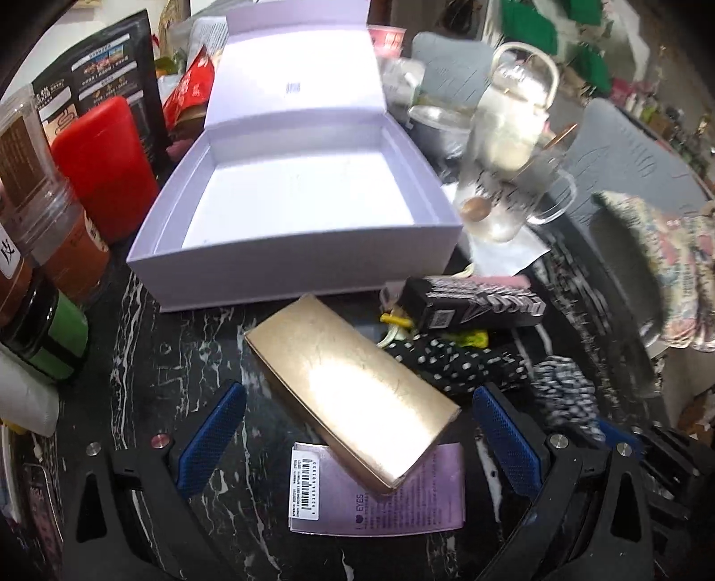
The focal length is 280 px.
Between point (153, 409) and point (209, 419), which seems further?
point (153, 409)

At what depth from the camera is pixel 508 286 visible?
177 mm

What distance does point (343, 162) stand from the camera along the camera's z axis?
28.8 centimetres

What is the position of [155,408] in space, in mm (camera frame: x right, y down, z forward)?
(-134, 71, 137)

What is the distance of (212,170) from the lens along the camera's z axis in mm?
275

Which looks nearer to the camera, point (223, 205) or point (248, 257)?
point (248, 257)

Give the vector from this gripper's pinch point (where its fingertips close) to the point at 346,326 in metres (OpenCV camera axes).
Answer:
(-0.004, -0.023, 0.003)

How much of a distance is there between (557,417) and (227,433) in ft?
0.530

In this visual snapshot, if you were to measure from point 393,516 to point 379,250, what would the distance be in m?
0.149

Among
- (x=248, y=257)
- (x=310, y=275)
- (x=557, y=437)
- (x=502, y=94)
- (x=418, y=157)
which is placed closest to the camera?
(x=557, y=437)

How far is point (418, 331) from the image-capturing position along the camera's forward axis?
13.3 centimetres

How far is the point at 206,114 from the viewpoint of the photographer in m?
0.240

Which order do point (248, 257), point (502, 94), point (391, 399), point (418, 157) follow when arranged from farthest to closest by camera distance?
1. point (502, 94)
2. point (418, 157)
3. point (248, 257)
4. point (391, 399)

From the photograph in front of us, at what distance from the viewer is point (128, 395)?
13.7 centimetres

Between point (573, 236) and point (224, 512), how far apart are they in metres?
0.432

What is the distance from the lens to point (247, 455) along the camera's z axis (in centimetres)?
13.0

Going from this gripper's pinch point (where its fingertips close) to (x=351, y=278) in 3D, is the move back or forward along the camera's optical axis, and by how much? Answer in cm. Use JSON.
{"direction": "forward", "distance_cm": 5.0}

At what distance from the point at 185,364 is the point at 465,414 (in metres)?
0.185

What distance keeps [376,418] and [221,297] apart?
5.33 inches

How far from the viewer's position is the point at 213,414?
80 mm

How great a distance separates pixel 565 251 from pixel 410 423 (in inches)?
11.03

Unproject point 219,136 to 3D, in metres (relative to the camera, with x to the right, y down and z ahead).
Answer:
(-0.164, -0.198, 0.256)

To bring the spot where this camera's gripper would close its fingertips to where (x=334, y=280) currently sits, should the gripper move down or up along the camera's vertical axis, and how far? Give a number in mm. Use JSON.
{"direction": "up", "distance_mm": 49}

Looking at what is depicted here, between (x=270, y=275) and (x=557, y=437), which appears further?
(x=270, y=275)

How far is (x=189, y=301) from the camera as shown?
17.1 centimetres

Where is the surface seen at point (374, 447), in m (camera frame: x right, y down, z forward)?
(0.007, 0.054, 0.092)

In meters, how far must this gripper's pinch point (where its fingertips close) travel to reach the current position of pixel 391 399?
0.029
